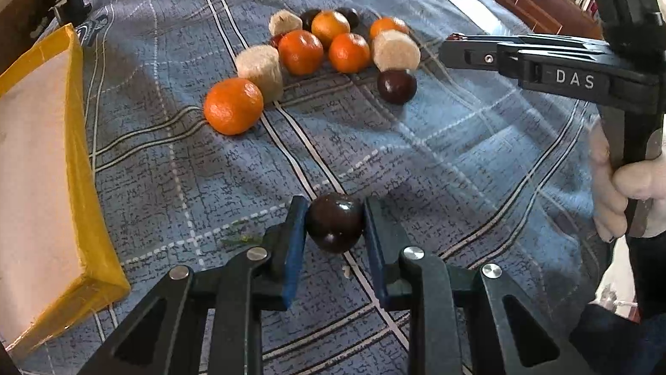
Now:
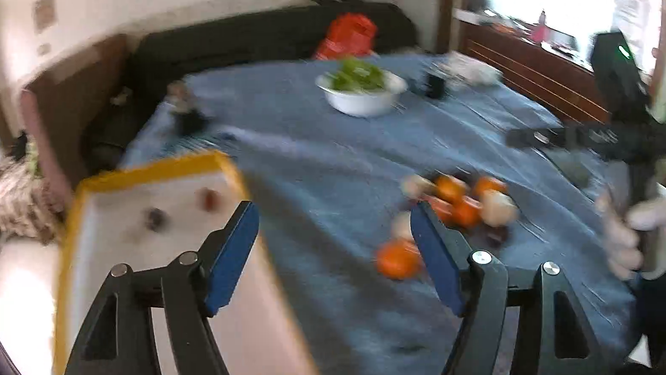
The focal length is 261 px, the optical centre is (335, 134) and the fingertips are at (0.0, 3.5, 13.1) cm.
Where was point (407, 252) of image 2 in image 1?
[246, 94]
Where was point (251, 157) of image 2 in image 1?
[114, 27]
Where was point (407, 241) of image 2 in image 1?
[249, 80]
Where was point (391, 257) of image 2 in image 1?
[220, 102]
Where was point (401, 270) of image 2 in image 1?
[232, 118]
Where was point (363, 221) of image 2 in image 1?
[208, 67]
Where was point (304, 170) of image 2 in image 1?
[163, 27]
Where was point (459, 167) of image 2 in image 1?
[349, 9]
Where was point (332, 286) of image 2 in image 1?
[149, 147]
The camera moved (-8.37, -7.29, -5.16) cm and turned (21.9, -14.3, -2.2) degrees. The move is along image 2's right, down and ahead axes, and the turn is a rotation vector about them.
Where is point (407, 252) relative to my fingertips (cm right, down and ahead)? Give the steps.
Match in image 1: (246, 94)
Lens distortion: too large to triangulate
Depth by eye ≈ 20.5 cm
Right of the camera ≈ 6.3 cm
Down from the camera ≈ 10.2 cm
From the fingertips = (right, down, depth) - fingertips = (6.3, 10.2, 20.5) - (0.0, 3.5, 13.1) = (6.3, 6.7, 7.4) cm
Is that point where the fingertips would close? no
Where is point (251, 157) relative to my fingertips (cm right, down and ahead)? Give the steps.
Match in image 1: (114, 27)
Lens distortion: too large to triangulate
Depth by eye ≈ 36.2 cm
Right of the camera ≈ -12.1 cm
Down from the camera ≈ 3.2 cm
From the fingertips = (right, down, depth) - fingertips = (-12.1, 3.2, 36.2) - (0.0, 3.5, 13.1) = (-12.1, -0.3, 23.1) cm
Is that point where the fingertips would close? no
